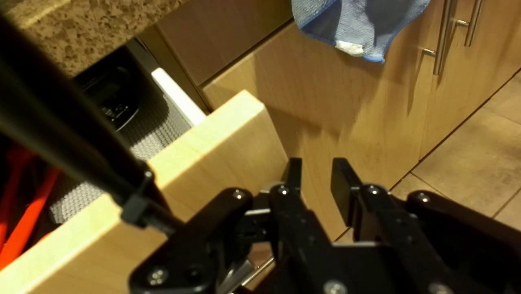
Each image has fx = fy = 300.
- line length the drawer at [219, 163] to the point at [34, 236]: 22.0 cm
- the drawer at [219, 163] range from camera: 14.4 cm
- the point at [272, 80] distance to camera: 35.7 cm
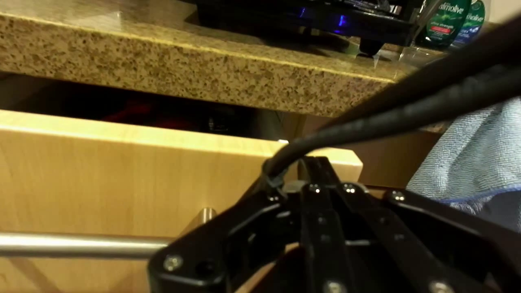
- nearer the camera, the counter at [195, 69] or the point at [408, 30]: the counter at [195, 69]
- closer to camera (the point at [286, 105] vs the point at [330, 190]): the point at [330, 190]
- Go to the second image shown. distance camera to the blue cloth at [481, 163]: 26.0 cm
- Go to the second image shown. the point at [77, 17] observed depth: 22.4 cm
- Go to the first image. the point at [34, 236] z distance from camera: 25.7 cm
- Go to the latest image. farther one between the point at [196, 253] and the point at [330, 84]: the point at [330, 84]
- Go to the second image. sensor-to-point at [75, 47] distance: 20.5 cm
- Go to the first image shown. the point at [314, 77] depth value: 39.9 cm
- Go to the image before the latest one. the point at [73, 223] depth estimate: 13.2 cm
